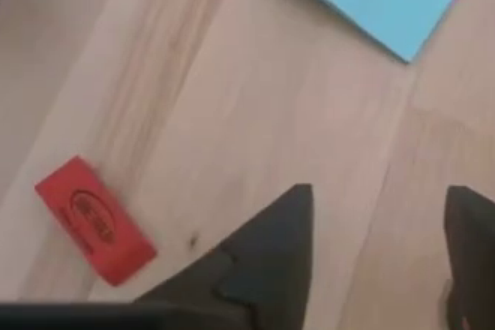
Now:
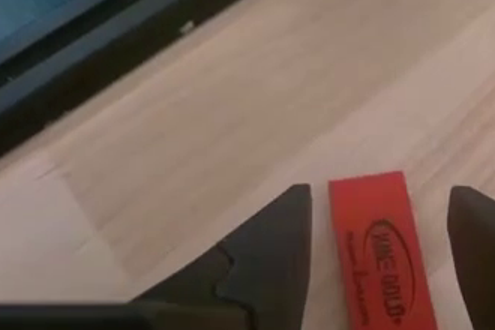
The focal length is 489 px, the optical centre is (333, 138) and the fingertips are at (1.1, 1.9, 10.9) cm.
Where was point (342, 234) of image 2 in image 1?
[57, 211]
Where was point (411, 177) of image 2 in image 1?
[92, 154]
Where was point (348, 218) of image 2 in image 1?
[57, 200]
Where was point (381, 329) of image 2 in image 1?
[103, 250]
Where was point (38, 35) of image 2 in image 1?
out of view
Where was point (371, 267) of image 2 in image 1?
[82, 221]
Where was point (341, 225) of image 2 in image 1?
[54, 207]
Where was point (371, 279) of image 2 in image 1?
[85, 227]
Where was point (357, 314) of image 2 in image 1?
[85, 249]
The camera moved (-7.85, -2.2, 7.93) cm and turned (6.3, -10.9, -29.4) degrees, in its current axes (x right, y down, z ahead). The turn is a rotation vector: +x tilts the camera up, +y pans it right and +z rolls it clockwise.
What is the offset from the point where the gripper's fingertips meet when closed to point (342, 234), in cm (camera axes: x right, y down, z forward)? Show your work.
In image 1: (57, 211)
Lens distortion: small
Corrected for the turn = (57, 211) rotated by (-6.3, 10.9, 29.4) degrees = (151, 143)
Disparity in x = 151 − 342 = -191 px
Pixels from centre = 151 − 333 = -182 px
Depth = (focal length × move right − pixels from centre × move ahead) / disparity = (489 × (-7.85) − (-182) × 7.93) / (-191) = (-3838.65 − (-1443.26)) / (-191) = -2395.39 / (-191) = 12.5 cm
Right of the camera = (x − centre x) × depth / focal length = (342 − 333) × 12.5 / 489 = 0.2 cm
Down from the camera = (y − centre y) × depth / focal length = (234 − 138) × 12.5 / 489 = 2.5 cm
Offset = (right, down, depth) − fingertips = (0.2, 2.5, 12.5) − (1.1, 1.9, 10.9) = (-0.9, 0.6, 1.6) cm
Between the fingers? maybe
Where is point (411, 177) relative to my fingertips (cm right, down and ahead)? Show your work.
In image 1: (92, 154)
Lens distortion: small
Corrected for the turn = (92, 154) rotated by (-6.3, 10.9, 29.4) degrees = (204, 113)
Disparity in x = 204 − 411 = -207 px
Pixels from centre = 204 − 333 = -129 px
Depth = (focal length × move right − pixels from centre × move ahead) / disparity = (489 × (-7.85) − (-129) × 7.93) / (-207) = (-3838.65 − (-1022.97)) / (-207) = -2815.68 / (-207) = 13.6 cm
Right of the camera = (x − centre x) × depth / focal length = (411 − 333) × 13.6 / 489 = 2.2 cm
Down from the camera = (y − centre y) × depth / focal length = (177 − 138) × 13.6 / 489 = 1.1 cm
Offset = (right, down, depth) − fingertips = (2.2, 1.1, 13.6) − (1.1, 1.9, 10.9) = (1.1, -0.8, 2.7) cm
Between the fingers? no
